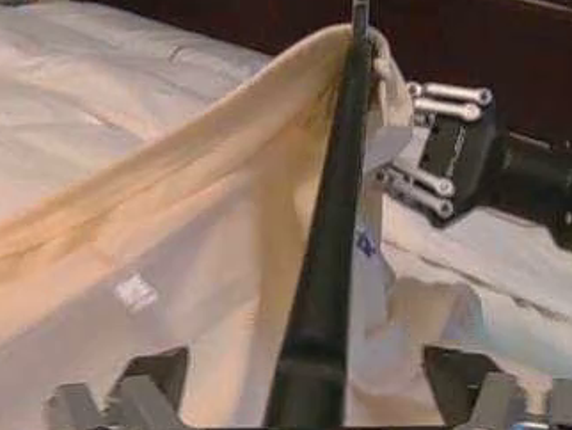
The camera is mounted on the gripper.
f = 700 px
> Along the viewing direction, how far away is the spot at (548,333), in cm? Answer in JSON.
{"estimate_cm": 67.4}
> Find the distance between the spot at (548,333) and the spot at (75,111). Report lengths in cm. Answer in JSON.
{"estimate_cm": 69.0}
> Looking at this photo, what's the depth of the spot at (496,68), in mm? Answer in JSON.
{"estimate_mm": 1760}
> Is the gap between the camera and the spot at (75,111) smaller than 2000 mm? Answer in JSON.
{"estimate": true}
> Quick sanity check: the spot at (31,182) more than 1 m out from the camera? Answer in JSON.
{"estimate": false}
